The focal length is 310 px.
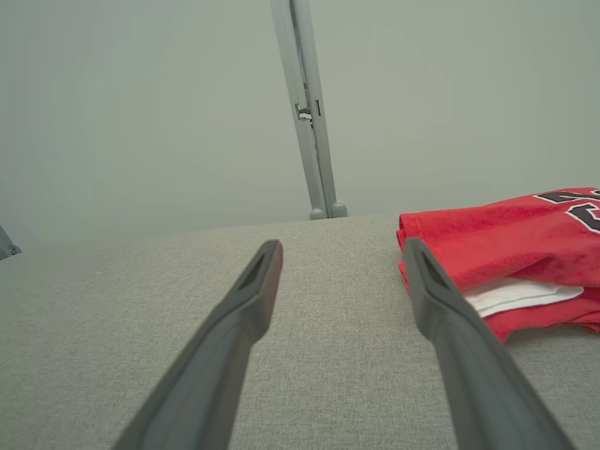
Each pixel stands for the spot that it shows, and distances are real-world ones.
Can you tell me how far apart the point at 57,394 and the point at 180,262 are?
184 mm

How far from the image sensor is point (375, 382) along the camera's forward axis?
8.59 inches

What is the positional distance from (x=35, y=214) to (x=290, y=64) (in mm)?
835

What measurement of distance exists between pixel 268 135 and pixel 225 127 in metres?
0.099

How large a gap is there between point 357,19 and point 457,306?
674 millimetres

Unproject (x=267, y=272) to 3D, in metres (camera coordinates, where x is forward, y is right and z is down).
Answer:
(0.095, -0.009, 0.015)

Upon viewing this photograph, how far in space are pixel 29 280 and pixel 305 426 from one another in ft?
1.561

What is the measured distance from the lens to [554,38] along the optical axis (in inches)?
21.50

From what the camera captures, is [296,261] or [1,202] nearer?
[296,261]

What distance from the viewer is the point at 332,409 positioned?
210 millimetres

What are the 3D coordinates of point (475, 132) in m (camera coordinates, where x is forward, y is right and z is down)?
(0.650, 0.394, -0.208)

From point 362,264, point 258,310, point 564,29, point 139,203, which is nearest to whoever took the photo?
point 258,310

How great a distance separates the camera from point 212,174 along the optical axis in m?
0.782

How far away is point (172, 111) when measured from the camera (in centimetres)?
72.5

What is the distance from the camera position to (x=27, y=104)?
0.769m

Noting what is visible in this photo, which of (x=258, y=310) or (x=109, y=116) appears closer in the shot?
(x=258, y=310)

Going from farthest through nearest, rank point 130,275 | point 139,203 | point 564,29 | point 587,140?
1. point 139,203
2. point 587,140
3. point 564,29
4. point 130,275

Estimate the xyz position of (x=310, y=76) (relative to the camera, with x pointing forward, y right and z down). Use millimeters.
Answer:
(652, 24, -315)

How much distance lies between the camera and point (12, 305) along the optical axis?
41.3 cm

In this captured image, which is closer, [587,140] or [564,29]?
[564,29]

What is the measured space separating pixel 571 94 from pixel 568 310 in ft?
2.089

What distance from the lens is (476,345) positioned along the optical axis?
6.4 centimetres

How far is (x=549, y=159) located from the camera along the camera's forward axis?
0.652 meters
